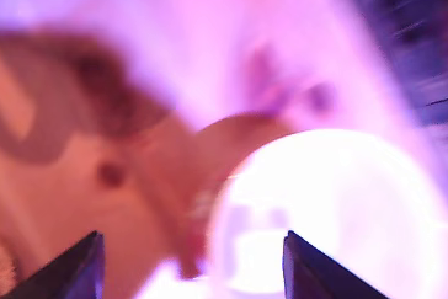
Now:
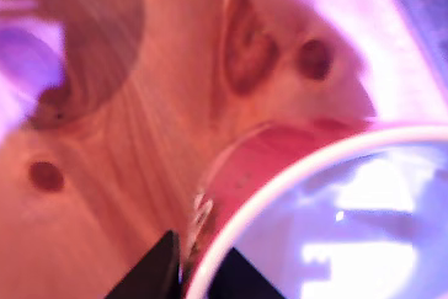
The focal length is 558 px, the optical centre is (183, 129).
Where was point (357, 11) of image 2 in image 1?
[354, 64]
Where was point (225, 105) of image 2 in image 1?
[250, 129]
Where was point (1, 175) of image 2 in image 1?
[74, 172]
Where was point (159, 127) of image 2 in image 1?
[203, 141]
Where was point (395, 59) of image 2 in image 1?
[382, 102]
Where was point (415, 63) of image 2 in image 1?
[396, 106]
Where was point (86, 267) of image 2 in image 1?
[137, 254]
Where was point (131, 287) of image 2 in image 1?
on the gripper
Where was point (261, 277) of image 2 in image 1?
on the gripper
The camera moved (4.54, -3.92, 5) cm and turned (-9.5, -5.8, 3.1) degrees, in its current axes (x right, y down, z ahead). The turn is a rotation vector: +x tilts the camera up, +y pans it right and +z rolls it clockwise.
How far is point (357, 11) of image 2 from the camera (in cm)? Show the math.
Match in image 1: (354, 64)
Lens distortion: small
Corrected for the turn = (354, 64) rotated by (9.5, 5.8, -3.1) degrees = (419, -49)
Shift in x = 419 - 357 = 62 px
Pixels from centre = 419 - 183 = 236 px
Depth = (focal length · move right - pixels from centre · move ahead) / shift = (558 · 4.54 - 236 · 5) / 62 = (2533.32 - 1180) / 62 = 1353.32 / 62 = 21.8 cm
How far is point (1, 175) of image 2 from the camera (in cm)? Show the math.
Match in image 1: (74, 172)
Lens distortion: small
Corrected for the turn = (74, 172) rotated by (9.5, 5.8, -3.1) degrees = (132, 84)
Shift in x = 132 - 1 = 131 px
Pixels from centre = 132 - 183 = -51 px
Depth = (focal length · move right - pixels from centre · move ahead) / shift = (558 · 4.54 - (-51) · 5) / 131 = (2533.32 - (-255)) / 131 = 2788.32 / 131 = 21.3 cm
